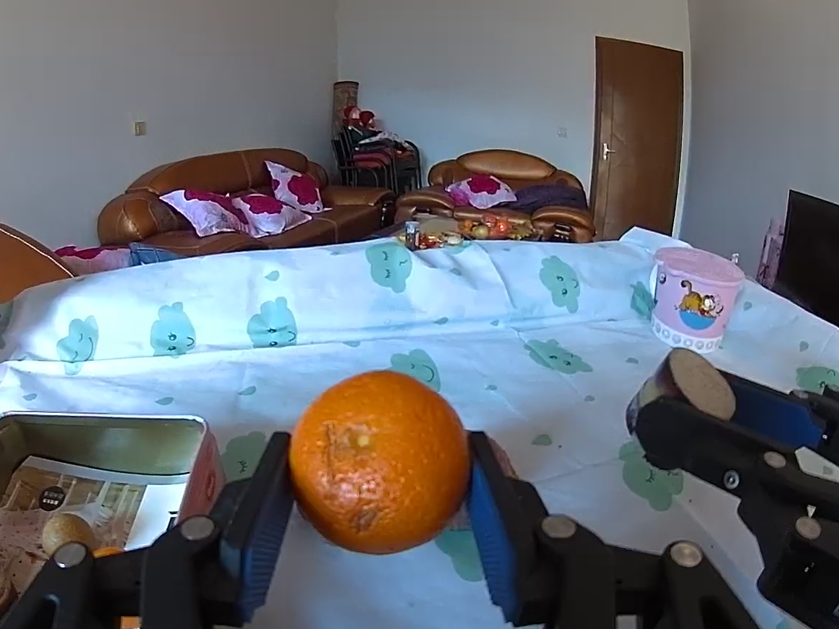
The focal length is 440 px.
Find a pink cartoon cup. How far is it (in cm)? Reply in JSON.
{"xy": [698, 285], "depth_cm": 33.2}
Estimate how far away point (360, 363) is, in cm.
35.0
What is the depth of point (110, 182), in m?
2.132
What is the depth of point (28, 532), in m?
0.167
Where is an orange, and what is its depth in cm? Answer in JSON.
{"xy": [380, 461], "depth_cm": 9.4}
